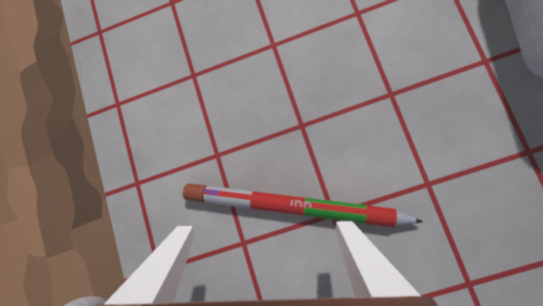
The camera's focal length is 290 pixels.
Question: Is the pen right of the gripper or left of it?
Answer: right

Question: Along the approach direction, how far is the pen past the fingertips, in centimetres? Number only.
Answer: 3.0

Question: Estimate how much forward motion is left before the fingertips come level with pixel (98, 274). (in centimetres) Number only.
Answer: 3.6

Question: Which direction, left or right, aligns the end effector with pixel (98, 274)?
Answer: left

Question: tcp to pixel (120, 0) along the approach axis, how far
(in centimetres) Number only.
Answer: 12.0

Question: Report fingertip-to-pixel (62, 177) range. (in centimetres) Number only.
Answer: 15.2

Question: how far should the hand go to the side and up or down to be in front of pixel (120, 0)
(in centimetres)
Answer: left by 10.2, then up by 10.4

